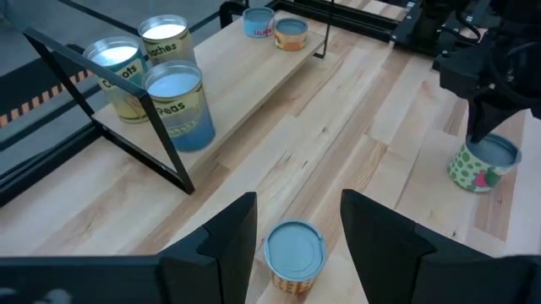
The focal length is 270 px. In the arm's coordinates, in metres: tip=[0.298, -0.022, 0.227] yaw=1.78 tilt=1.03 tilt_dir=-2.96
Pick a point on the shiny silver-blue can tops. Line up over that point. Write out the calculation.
Shiny silver-blue can tops: pixel (173, 83)
Spot straight below the gripper: below the picture
Error right in the picture ≈ -0.121 m
Error up in the picture ≈ 0.207 m
Picture right, in the arm's axes = (cos(yaw), sin(yaw)) = (cos(1.78), sin(1.78)) = (-0.208, 0.978)
Picture up, in the arm's axes = (-sin(yaw), cos(yaw)) = (-0.978, -0.208)
Move = error right * picture right + error up * picture up = -0.121 * (-0.208, 0.978) + 0.207 * (-0.978, -0.208) = (-0.177, -0.161) m
New position = tip + move = (0.298, -0.022) + (-0.177, -0.161) = (0.121, -0.183) m
Length of the move = sqrt((-0.177)^2 + (-0.161)^2) = 0.239 m
Already lined up (within 0.02 m)? 0.239 >= 0.02, so no
